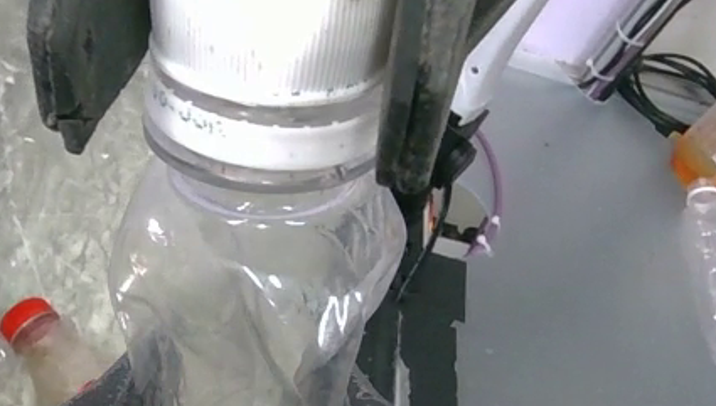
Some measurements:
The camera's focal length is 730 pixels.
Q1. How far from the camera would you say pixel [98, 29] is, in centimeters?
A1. 7.5

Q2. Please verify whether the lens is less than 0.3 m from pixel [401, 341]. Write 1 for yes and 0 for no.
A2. 0

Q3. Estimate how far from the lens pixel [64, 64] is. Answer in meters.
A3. 0.069

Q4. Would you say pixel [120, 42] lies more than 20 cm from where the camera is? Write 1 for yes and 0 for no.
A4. 0

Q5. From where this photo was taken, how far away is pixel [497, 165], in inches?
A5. 30.7

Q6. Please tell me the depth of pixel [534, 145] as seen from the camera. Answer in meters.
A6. 0.819

